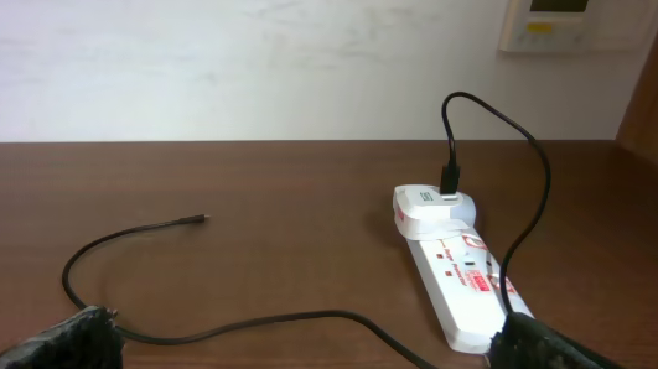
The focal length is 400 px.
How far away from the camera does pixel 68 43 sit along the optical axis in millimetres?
521

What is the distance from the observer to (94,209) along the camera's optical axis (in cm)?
43.4

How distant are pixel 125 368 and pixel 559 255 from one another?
15.49 inches

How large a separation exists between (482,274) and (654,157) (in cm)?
46.1

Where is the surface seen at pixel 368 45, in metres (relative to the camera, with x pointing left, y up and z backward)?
(-0.055, 0.195, -0.564)

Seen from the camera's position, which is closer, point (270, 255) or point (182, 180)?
point (270, 255)

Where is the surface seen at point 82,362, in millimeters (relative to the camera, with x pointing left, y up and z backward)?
(50, -36, -79)

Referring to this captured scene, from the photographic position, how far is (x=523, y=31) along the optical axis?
0.569 metres

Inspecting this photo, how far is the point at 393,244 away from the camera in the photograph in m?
0.406

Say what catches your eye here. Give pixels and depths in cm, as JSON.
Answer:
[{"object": "white wall", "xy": [227, 46], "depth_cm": 54.5}, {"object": "wall panel", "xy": [568, 5], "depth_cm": 55.8}]

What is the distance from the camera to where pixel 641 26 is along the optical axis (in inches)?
23.02

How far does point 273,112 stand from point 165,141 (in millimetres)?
173

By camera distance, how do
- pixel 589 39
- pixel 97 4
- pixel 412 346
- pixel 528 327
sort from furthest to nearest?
pixel 589 39, pixel 97 4, pixel 412 346, pixel 528 327

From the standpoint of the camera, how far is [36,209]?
0.429 meters

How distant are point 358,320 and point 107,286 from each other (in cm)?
21.4

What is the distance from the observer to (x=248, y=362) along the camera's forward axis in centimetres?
28.0

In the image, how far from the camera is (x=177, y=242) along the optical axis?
0.393 meters

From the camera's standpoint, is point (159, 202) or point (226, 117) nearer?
point (159, 202)
